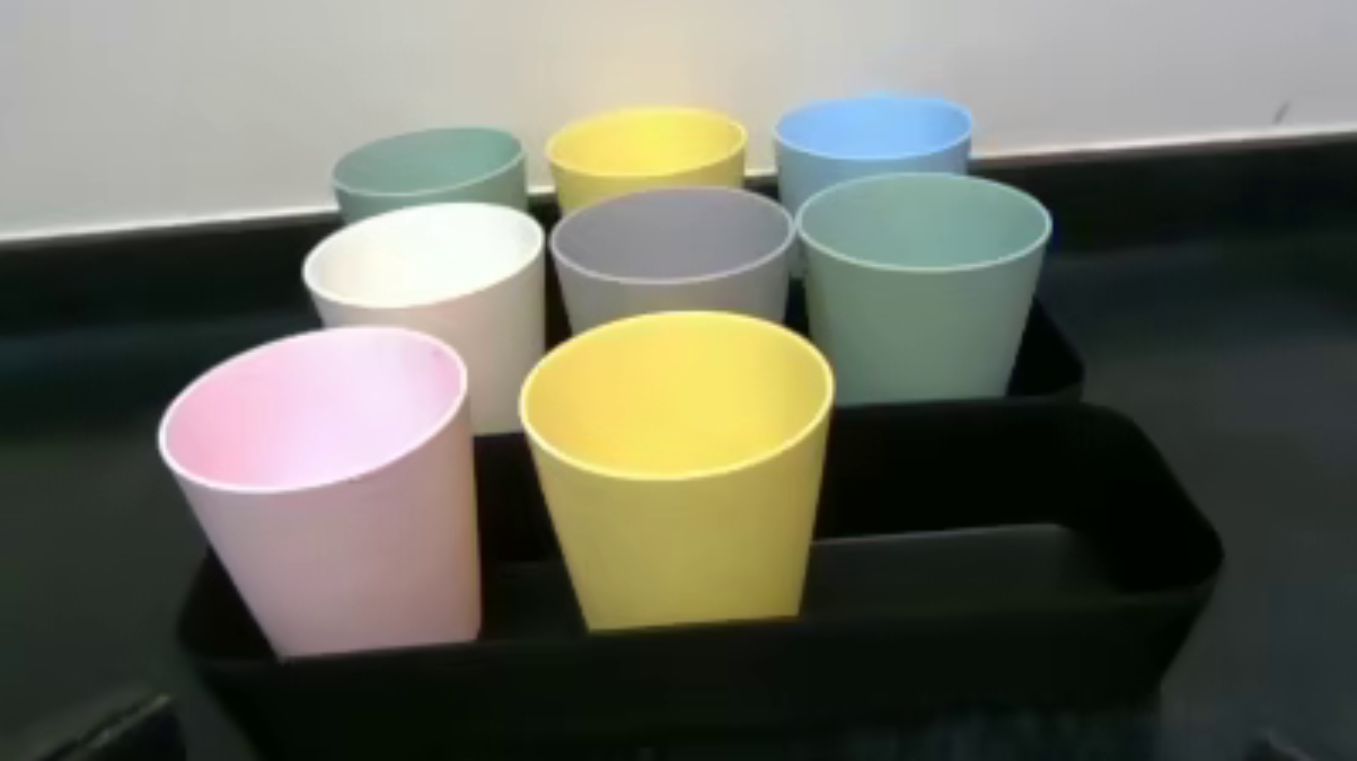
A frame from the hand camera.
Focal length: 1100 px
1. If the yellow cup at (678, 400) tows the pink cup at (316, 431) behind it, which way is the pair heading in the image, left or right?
right
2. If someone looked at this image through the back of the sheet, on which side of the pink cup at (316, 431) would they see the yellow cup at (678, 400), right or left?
left
